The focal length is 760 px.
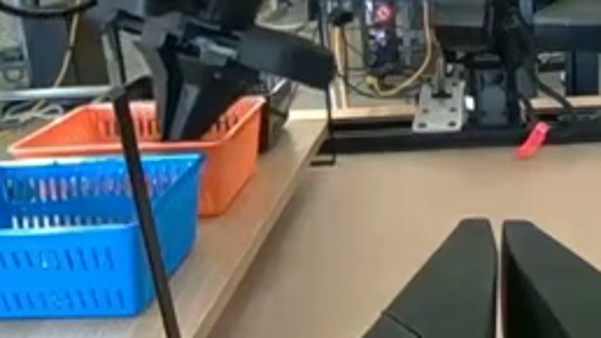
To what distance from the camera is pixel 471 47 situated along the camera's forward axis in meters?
0.702

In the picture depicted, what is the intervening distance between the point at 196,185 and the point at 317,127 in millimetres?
259

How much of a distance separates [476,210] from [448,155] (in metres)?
0.141

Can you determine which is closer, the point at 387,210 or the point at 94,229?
the point at 94,229

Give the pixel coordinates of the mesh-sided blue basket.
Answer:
(26,229)

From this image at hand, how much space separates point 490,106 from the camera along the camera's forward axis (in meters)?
0.744

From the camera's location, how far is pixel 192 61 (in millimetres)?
493

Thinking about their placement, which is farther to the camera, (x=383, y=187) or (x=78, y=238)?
(x=383, y=187)

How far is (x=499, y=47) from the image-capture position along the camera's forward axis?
0.715 meters

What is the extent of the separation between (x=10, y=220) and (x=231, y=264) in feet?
0.519

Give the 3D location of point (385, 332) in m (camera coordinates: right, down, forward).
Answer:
(0.008, 0.015, 0.072)

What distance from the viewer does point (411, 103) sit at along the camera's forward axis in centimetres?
78.8

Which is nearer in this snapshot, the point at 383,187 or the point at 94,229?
the point at 94,229

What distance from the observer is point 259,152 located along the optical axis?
2.178 feet

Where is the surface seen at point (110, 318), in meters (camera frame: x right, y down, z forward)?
(-0.099, 0.079, 0.433)

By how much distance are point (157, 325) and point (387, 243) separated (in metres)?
0.219

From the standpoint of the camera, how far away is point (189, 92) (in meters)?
0.504

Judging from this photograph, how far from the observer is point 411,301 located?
0.078m
